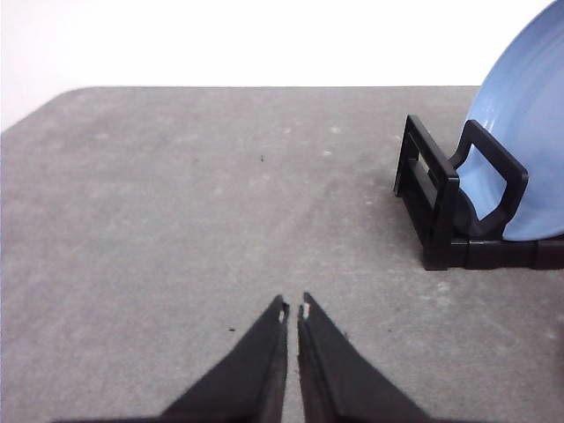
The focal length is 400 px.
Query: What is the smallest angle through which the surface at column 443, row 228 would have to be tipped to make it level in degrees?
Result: 87°
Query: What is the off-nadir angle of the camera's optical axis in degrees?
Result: 56°
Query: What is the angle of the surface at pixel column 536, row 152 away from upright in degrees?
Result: 27°
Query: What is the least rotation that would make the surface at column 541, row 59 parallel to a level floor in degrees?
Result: 79°
